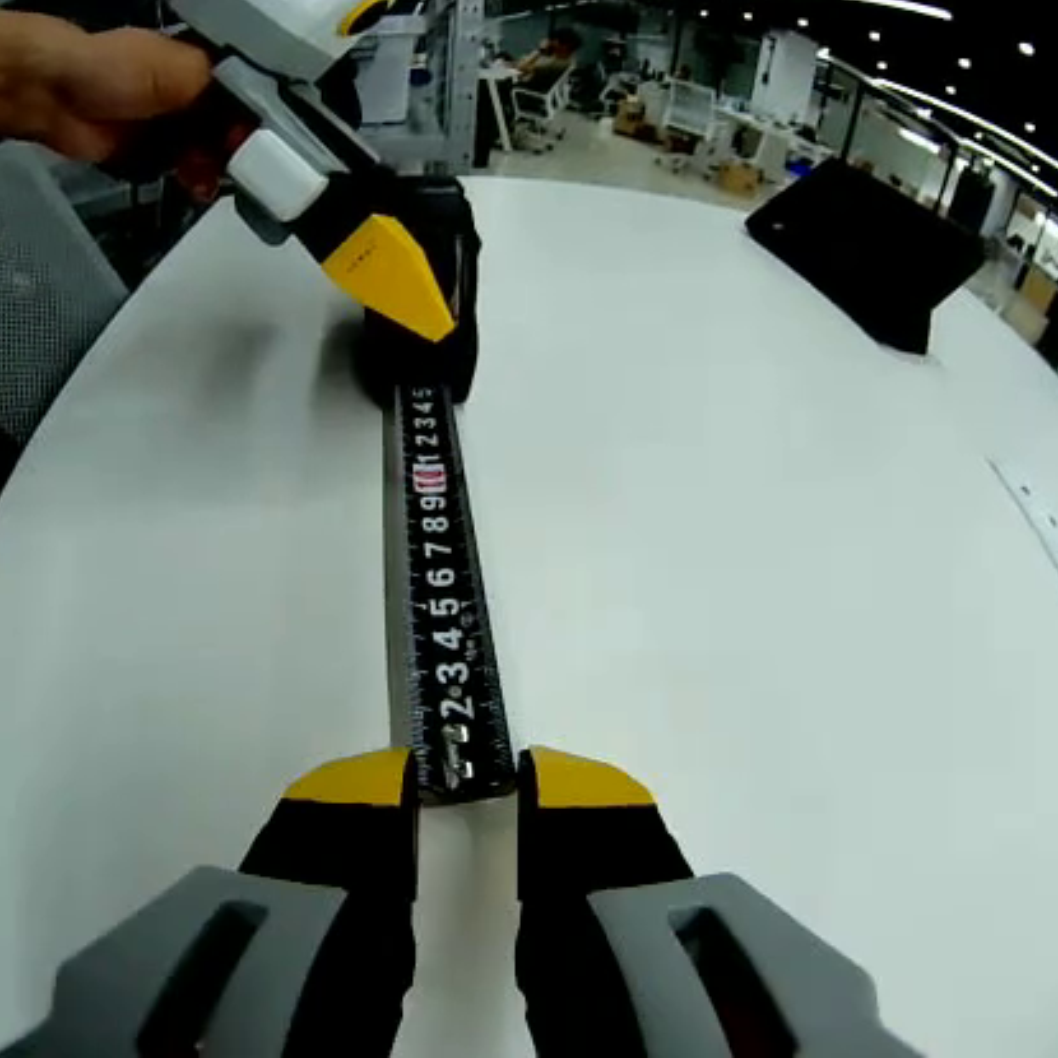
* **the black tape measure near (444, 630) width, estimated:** 0.026 m
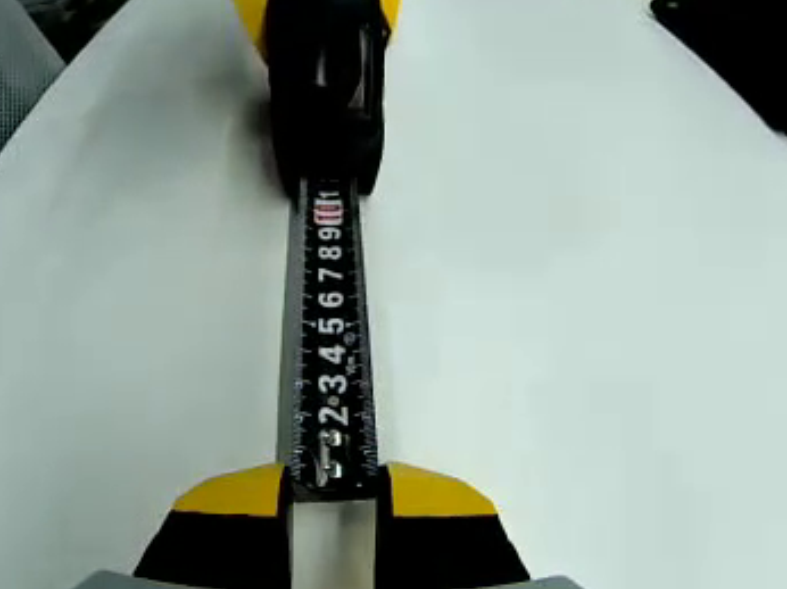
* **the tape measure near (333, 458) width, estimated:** 0.025 m
